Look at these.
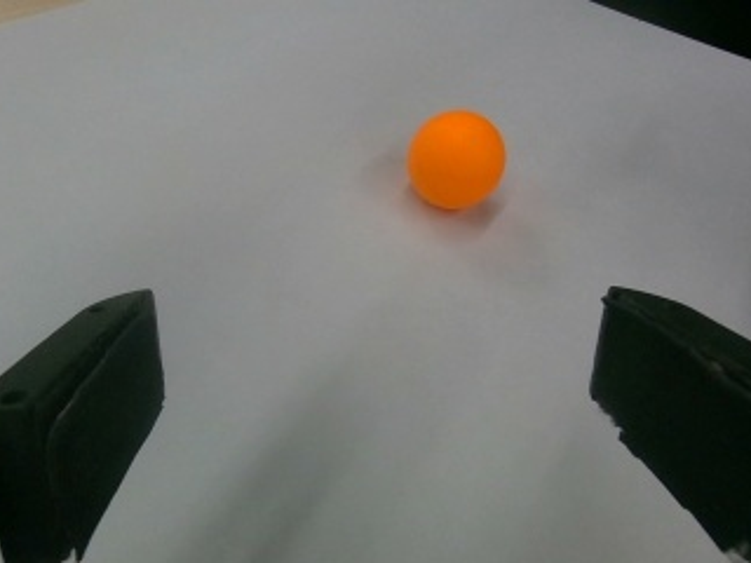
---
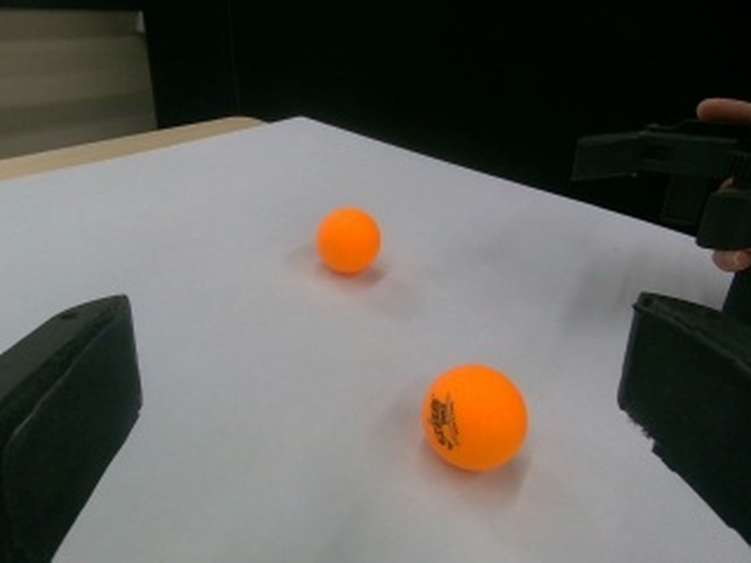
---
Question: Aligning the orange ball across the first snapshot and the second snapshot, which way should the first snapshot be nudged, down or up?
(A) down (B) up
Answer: A

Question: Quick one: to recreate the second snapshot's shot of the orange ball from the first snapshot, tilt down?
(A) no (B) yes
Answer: A

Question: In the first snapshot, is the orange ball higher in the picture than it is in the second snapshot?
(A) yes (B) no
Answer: A

